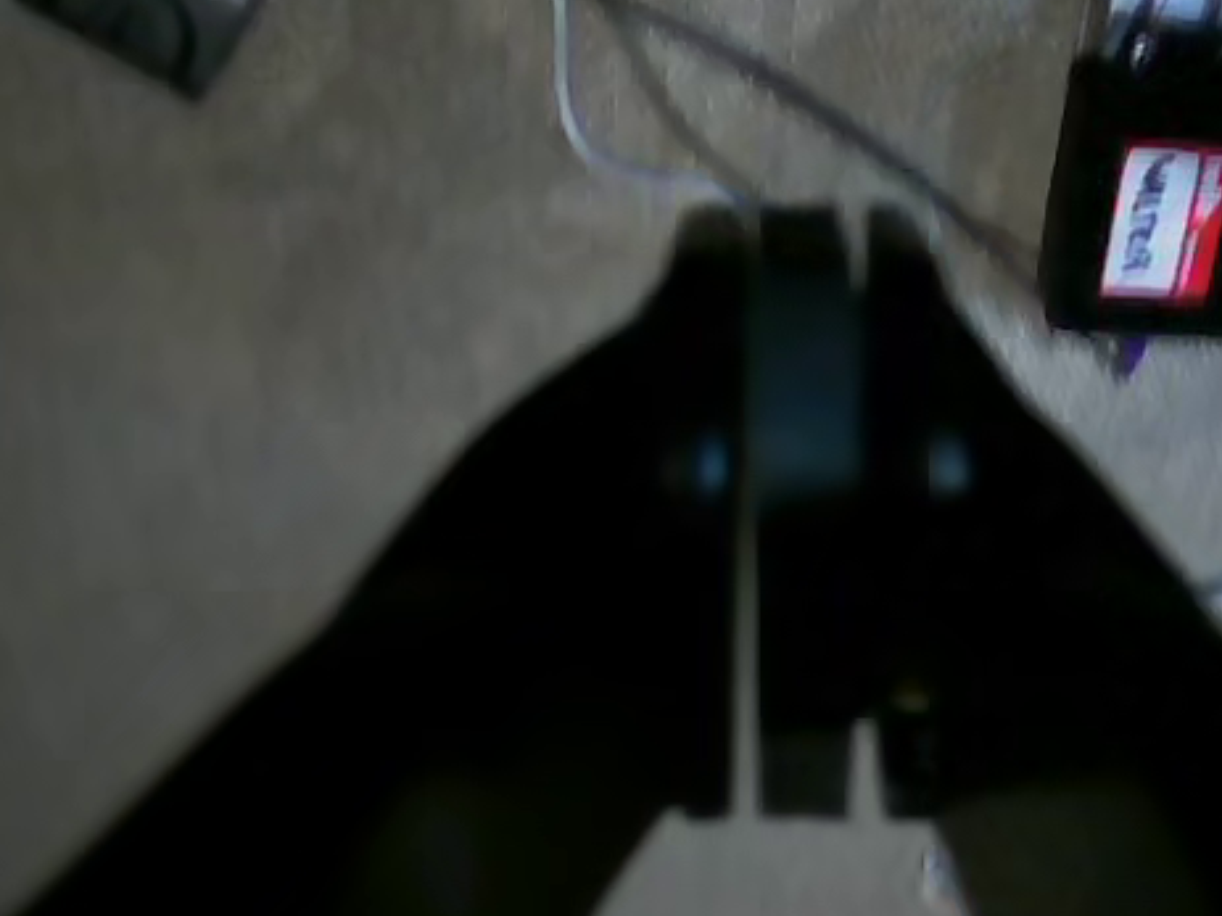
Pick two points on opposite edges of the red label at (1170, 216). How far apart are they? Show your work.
Physical size ≈ 7.8 cm
Edge pixels: (1155, 305), (1184, 143)
Apparent size = √((1184 − 1155)² + (305 − 143)²) = 165 px
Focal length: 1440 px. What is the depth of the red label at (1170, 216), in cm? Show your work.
Distance from the camera = focal length × physical size ÷ apparent size = 1440 × 7.8 ÷ 165 = 68.1 cm
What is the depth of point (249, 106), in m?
0.727
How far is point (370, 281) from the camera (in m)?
0.779
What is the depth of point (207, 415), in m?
0.831
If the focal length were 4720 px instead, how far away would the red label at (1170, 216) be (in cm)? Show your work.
Distance from the camera = focal length × physical size ÷ apparent size = 4720 × 7.8 ÷ 165 = 223.1 cm
